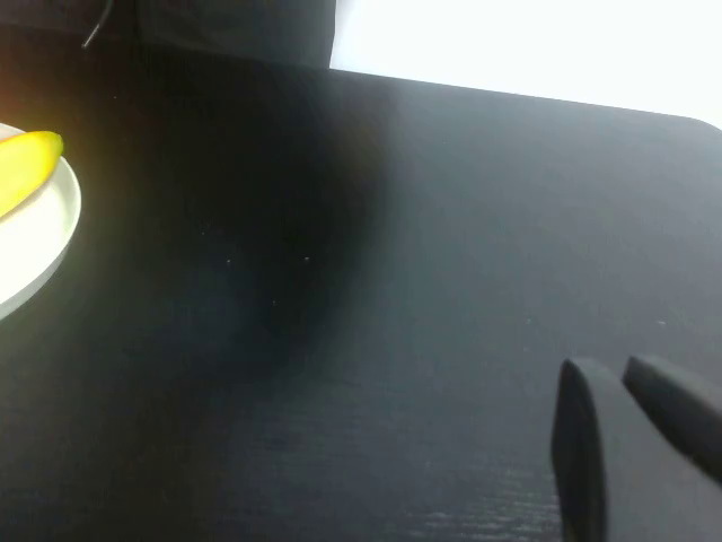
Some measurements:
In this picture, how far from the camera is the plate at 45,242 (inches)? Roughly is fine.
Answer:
Approx. 14 in
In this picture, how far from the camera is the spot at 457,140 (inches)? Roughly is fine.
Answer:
Approx. 21 in
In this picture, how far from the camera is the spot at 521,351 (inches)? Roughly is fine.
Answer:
Approx. 14 in
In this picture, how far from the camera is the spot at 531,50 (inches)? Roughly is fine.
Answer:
Approx. 25 in
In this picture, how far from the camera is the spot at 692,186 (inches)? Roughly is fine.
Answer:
Approx. 21 in
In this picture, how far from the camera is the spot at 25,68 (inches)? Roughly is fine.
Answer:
Approx. 20 in
